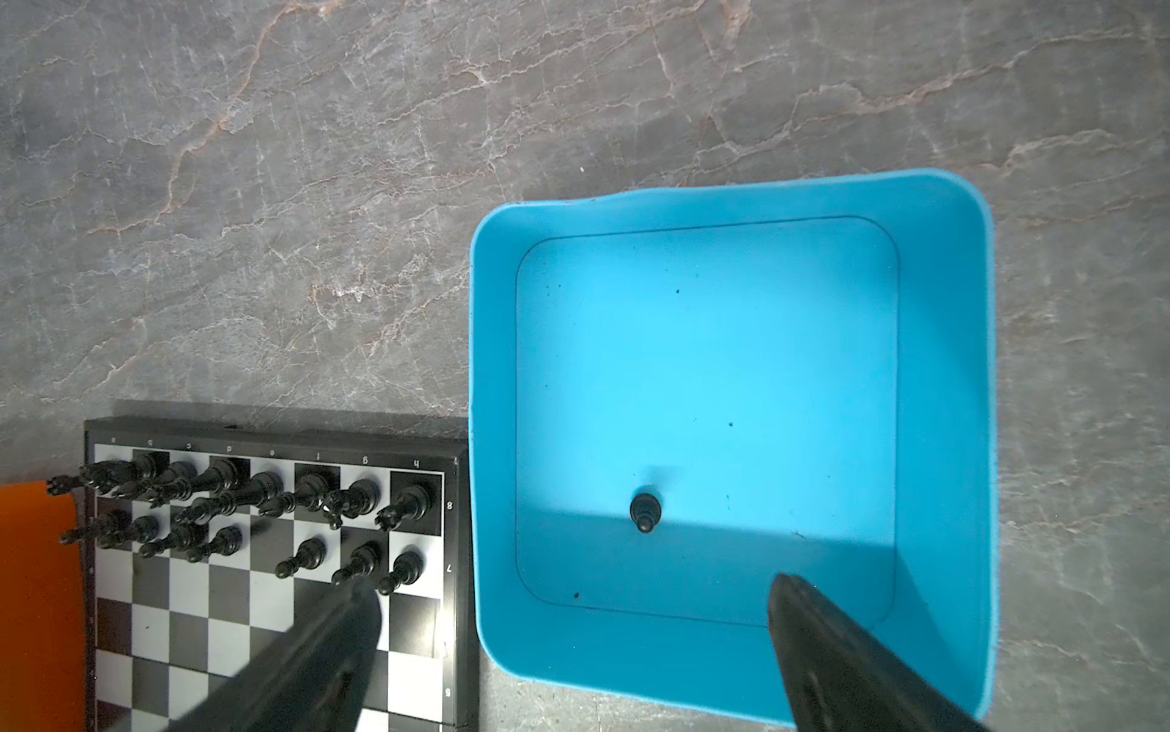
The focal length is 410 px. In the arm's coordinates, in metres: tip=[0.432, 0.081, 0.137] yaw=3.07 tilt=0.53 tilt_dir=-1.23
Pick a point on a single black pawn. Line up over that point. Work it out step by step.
Single black pawn: pixel (645, 510)
Spot straight below the gripper: (622, 472)
Error right in the picture ≈ 0.012 m
Error up in the picture ≈ -0.014 m
Picture right, in the arm's axes = (cos(yaw), sin(yaw)) = (cos(3.07), sin(3.07)) = (-0.997, 0.072)
Picture up, in the arm's axes = (-sin(yaw), cos(yaw)) = (-0.072, -0.997)
Move = error right · picture right + error up · picture up = 0.012 · (-0.997, 0.072) + (-0.014) · (-0.072, -0.997) = (-0.011, 0.015) m
New position = tip + move = (0.432, 0.081) + (-0.011, 0.015) = (0.421, 0.096) m
Distance to move = √((-0.011)² + 0.015²) = 0.019 m
Already lined up (within 0.02 m)? 0.019 < 0.02, so yes
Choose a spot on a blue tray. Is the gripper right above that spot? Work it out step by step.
Blue tray: pixel (937, 380)
Spot straight below the gripper: (622, 472)
Error right in the picture ≈ 0.125 m
Error up in the picture ≈ 0.046 m
Picture right, in the arm's axes = (cos(yaw), sin(yaw)) = (cos(3.07), sin(3.07)) = (-0.997, 0.072)
Picture up, in the arm's axes = (-sin(yaw), cos(yaw)) = (-0.072, -0.997)
Move = error right · picture right + error up · picture up = 0.125 · (-0.997, 0.072) + 0.046 · (-0.072, -0.997) = (-0.128, -0.037) m
New position = tip + move = (0.432, 0.081) + (-0.128, -0.037) = (0.304, 0.044) m
Distance to move = √((-0.128)² + (-0.037)²) = 0.133 m
Lined up (within 0.02 m)? 0.133 ≥ 0.02, so no
